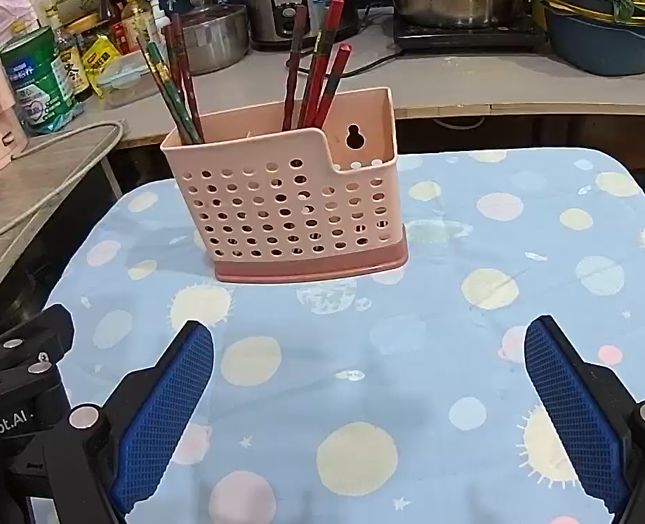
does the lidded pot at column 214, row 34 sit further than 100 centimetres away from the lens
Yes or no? no
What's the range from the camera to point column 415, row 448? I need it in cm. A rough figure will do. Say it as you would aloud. twenty-six centimetres
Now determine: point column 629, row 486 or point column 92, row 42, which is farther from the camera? point column 92, row 42
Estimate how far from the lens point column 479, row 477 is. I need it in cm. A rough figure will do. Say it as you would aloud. twenty-four centimetres
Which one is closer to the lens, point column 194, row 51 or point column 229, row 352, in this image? point column 229, row 352
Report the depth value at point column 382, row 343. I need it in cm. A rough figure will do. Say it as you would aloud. thirty-three centimetres
